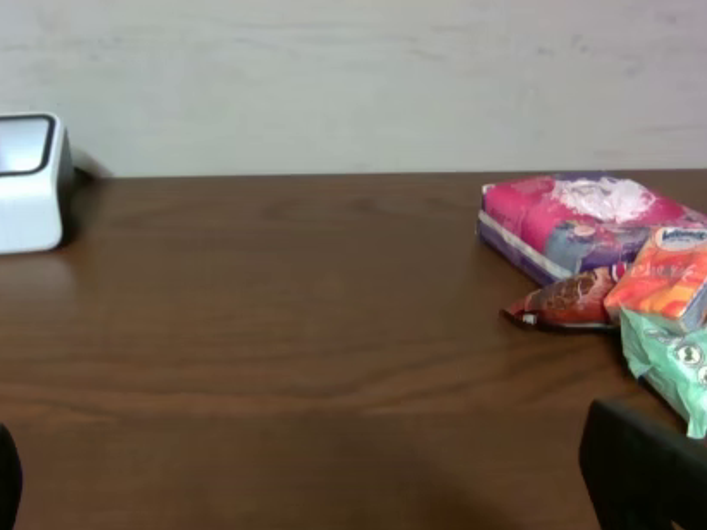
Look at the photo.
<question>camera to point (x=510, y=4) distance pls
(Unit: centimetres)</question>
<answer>56 centimetres</answer>
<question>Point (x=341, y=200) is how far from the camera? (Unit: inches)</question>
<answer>22 inches</answer>
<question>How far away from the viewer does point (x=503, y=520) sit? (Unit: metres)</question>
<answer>0.28 metres</answer>
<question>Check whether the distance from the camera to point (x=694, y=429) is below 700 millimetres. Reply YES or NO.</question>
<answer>YES</answer>
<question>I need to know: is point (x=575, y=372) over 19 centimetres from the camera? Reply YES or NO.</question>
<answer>YES</answer>
